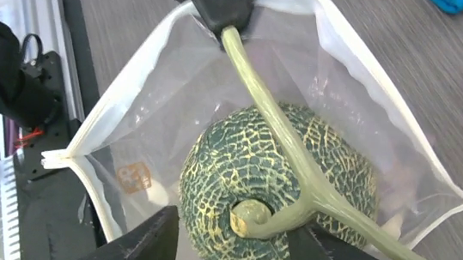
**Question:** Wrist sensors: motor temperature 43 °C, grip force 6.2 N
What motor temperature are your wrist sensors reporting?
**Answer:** My motor temperature reads 43 °C.

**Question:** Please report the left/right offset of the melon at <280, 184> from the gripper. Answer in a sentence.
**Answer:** Centering the tool tip on the melon at <280, 184> calls for a sideways translation of 0.8 inches to the right.

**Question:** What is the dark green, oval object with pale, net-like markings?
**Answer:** A melon

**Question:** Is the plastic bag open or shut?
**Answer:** Open

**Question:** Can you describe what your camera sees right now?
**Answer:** A green melon with pale markings sits in a whitish plastic bag on a grey surface. A pale greenish forked piece extends from a black mount at the top and crosses in front of the melon. Black equipment and a metal rail are visible on the left, and a bit of something blue shows in the top right corner.

